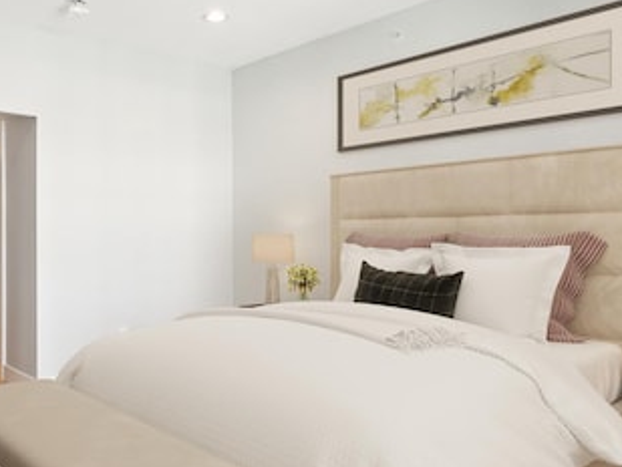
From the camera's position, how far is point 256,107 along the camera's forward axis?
198 inches

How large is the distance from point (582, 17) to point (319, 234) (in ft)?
7.01

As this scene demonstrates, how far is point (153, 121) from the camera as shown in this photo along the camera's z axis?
4682mm

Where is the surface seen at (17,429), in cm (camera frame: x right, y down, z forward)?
(-95, 64, 184)

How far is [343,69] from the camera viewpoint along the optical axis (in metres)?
4.43

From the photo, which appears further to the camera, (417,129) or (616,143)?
(417,129)

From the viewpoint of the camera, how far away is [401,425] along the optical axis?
166 centimetres

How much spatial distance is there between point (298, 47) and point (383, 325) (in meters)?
2.95

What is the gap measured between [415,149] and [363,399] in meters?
2.56

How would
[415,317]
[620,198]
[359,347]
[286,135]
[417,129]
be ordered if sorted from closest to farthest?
1. [359,347]
2. [415,317]
3. [620,198]
4. [417,129]
5. [286,135]

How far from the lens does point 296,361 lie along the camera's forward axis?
202cm

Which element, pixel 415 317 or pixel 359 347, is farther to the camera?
pixel 415 317

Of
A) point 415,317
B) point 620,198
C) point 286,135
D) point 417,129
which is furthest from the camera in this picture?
point 286,135

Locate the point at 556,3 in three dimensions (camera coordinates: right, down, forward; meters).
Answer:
(1.27, -1.23, 3.44)

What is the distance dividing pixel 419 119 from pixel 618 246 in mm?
1388

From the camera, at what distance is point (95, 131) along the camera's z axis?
432cm

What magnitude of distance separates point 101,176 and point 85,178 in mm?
136

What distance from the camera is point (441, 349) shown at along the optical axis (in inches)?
86.6

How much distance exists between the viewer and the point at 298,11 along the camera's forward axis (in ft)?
13.1

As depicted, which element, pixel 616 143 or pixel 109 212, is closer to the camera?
pixel 616 143

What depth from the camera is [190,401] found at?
2006mm

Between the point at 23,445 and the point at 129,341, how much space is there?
819 millimetres

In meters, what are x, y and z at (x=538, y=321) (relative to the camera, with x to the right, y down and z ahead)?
(1.00, 0.39, 2.93)
